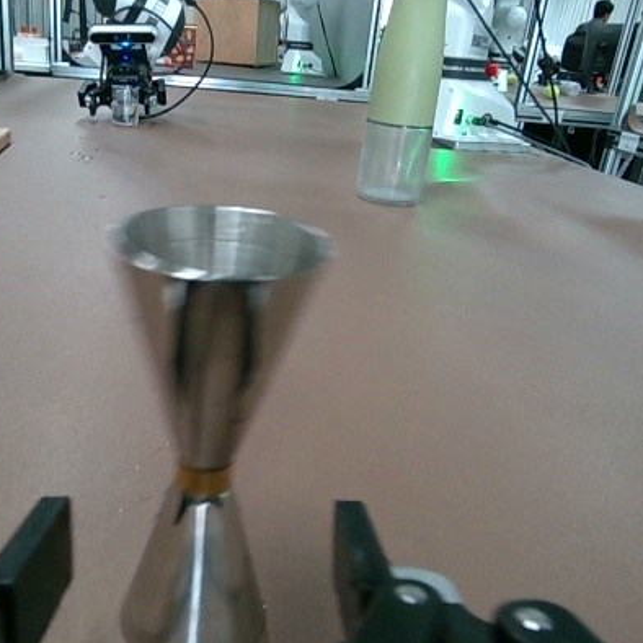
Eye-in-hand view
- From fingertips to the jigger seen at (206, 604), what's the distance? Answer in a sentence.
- Distance from the claw tips to the jigger seen at (206, 604) is estimated at 2.0 centimetres.
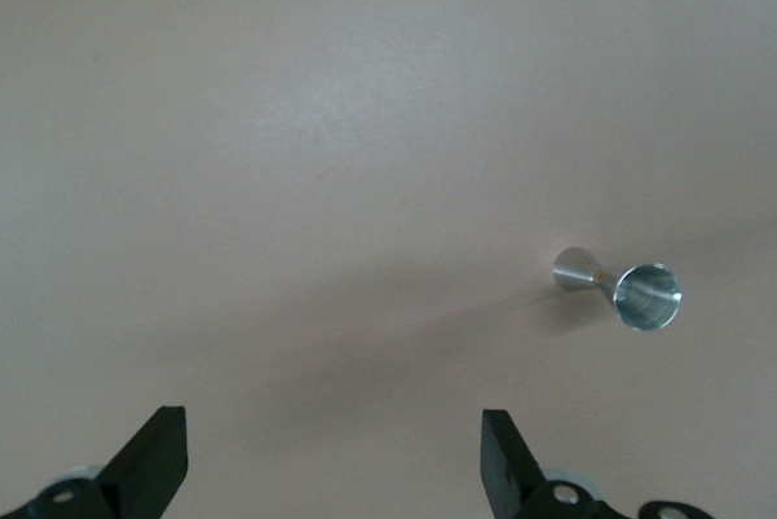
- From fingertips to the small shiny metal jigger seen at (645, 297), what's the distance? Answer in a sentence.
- Distance from the claw tips to the small shiny metal jigger seen at (645, 297) is estimated at 28.6 centimetres.
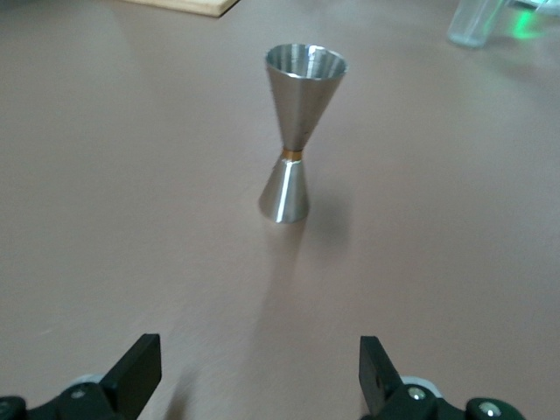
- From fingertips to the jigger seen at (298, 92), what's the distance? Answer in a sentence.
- Distance from the claw tips to the jigger seen at (298, 92) is estimated at 12.9 centimetres.
